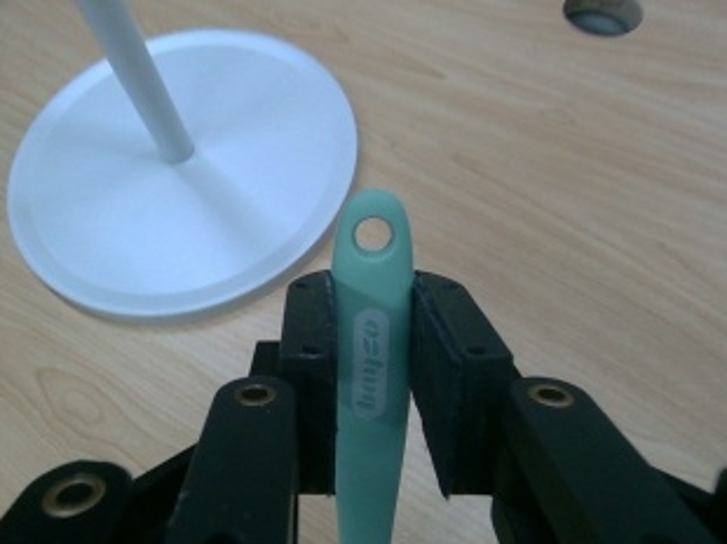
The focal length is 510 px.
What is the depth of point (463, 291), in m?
0.096
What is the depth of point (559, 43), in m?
0.328
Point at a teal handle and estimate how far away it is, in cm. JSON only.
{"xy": [371, 273], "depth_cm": 9.8}
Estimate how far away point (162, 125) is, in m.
0.274
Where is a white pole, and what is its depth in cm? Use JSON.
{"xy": [118, 52], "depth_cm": 23.2}
